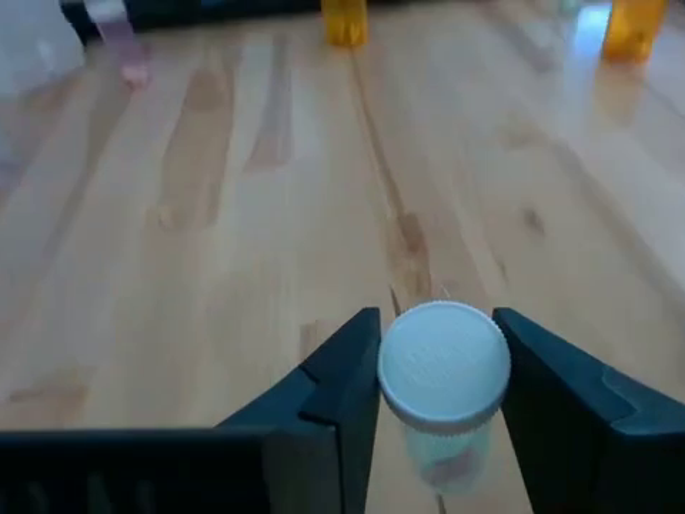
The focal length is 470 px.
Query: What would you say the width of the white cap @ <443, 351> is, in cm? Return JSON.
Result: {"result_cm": 2.4}
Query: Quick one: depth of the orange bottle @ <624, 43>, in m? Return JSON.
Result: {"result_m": 0.382}
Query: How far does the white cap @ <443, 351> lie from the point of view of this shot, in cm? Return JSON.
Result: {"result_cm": 8.7}
